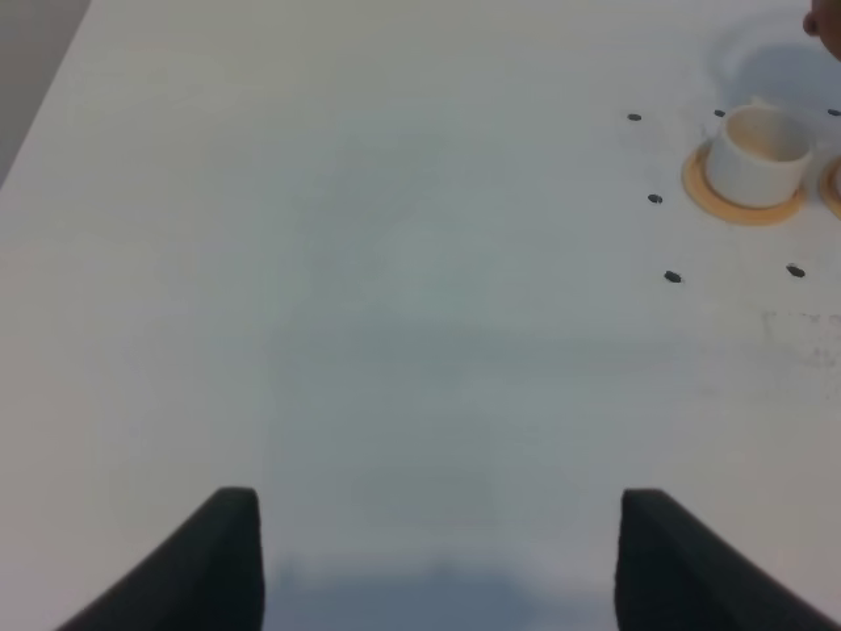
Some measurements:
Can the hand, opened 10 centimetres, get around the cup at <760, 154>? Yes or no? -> yes
